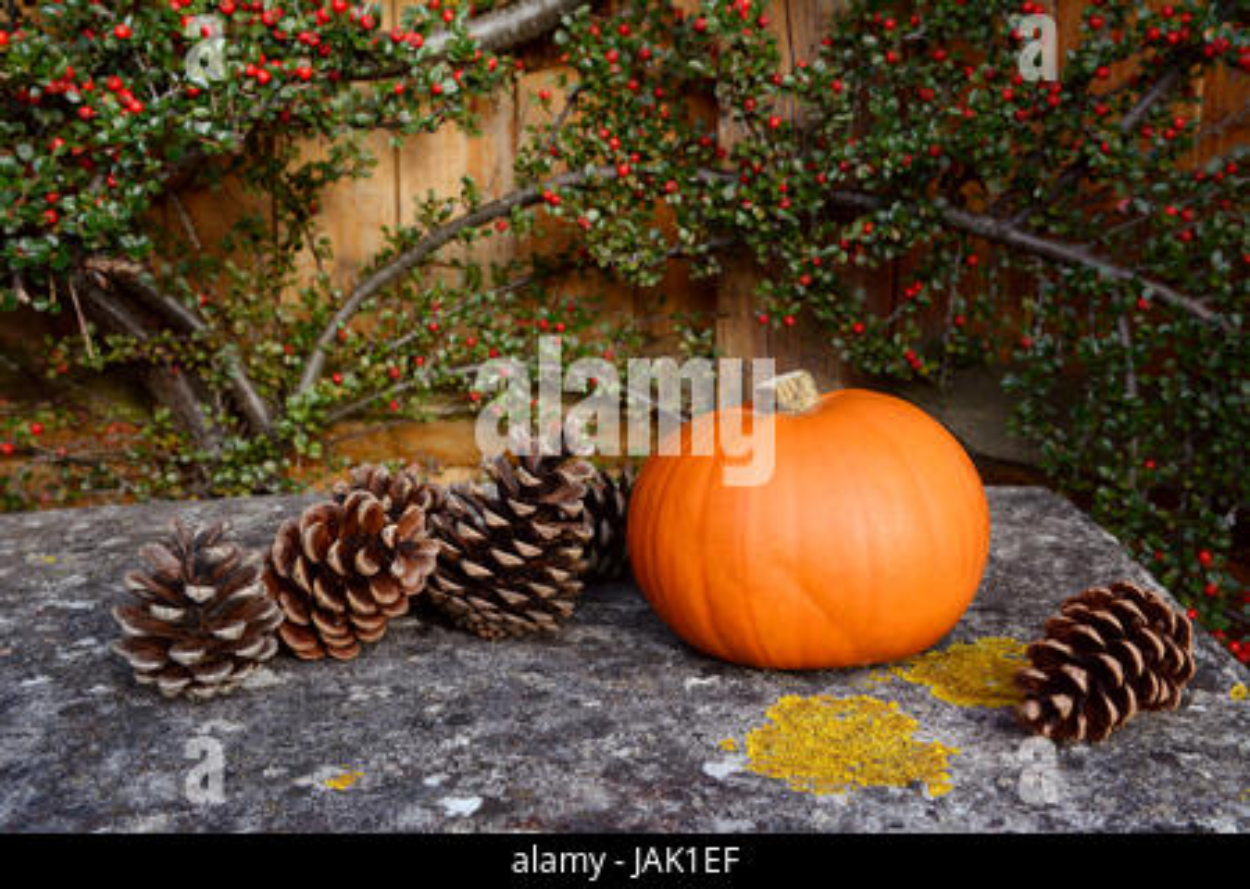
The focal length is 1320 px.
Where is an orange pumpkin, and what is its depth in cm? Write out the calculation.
Position in the image: (815, 537)
Opposite edges: (631, 562), (987, 512)
Size in pixels = √((987 - 631)² + (562 - 512)²) = 359 px
Actual size ≈ 16.0 cm
Depth = focal length · actual size / size in pixels = 1320 · 16.0 / 359 = 58.8 cm
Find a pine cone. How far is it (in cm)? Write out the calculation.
Position in the image: (351, 562)
Opposite edges: (290, 648), (415, 476)
Size in pixels = √((415 - 290)² + (648 - 476)²) = 213 px
Actual size ≈ 9.8 cm
Depth = focal length · actual size / size in pixels = 1320 · 9.8 / 213 = 60.7 cm
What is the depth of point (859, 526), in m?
0.580
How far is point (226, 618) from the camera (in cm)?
57.1
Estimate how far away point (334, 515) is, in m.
0.618
